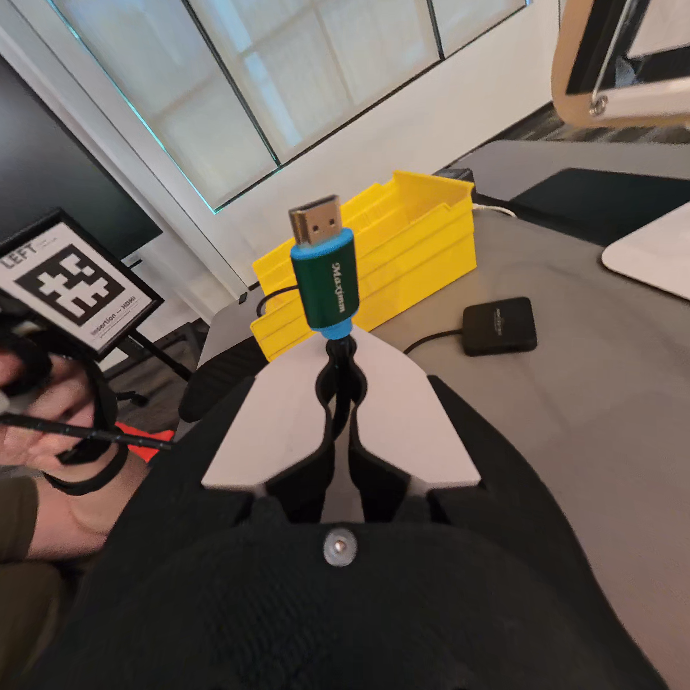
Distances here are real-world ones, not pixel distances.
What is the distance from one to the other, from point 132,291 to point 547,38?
3.560 m

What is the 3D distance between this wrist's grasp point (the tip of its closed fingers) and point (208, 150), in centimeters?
289.9

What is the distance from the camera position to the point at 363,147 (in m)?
2.487

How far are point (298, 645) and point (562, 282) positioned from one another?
0.349 meters

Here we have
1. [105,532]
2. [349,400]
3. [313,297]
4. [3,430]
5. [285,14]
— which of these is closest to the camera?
[313,297]

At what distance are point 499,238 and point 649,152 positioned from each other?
20.0 cm

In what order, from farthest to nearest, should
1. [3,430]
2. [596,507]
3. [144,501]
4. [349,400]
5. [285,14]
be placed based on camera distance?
[285,14]
[3,430]
[596,507]
[349,400]
[144,501]

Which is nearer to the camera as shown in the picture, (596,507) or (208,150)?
(596,507)

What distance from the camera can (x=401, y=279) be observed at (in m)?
0.343

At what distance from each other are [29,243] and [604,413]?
105.8 centimetres

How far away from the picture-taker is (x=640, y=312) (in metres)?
0.232

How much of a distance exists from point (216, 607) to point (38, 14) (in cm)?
323.4

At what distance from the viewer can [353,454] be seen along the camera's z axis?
0.072 metres

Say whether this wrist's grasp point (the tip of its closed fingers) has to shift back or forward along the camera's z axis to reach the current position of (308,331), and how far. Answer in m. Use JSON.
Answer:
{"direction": "forward", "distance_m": 0.206}

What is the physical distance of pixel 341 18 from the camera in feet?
6.855

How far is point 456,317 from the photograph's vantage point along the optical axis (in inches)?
12.78

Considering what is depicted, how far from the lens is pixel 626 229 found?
294 mm

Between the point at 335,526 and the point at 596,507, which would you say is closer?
the point at 335,526

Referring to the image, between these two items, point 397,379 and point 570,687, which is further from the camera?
point 397,379

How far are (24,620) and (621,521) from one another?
50.0cm

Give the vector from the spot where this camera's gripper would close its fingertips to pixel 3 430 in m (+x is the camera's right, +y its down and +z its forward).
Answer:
(-0.228, 0.064, 0.050)

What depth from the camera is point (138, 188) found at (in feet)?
7.169

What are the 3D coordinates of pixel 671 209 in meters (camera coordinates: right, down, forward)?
(0.322, -0.134, 0.286)

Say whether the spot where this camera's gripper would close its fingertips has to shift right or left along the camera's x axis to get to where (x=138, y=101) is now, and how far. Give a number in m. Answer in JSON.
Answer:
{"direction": "left", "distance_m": 1.493}

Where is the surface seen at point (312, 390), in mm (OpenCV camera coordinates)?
(-10, 14, 91)

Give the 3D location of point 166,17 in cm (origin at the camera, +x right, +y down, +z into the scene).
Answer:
(-117.9, -216.7, 191.3)

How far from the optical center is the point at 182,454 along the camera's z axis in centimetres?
7.1
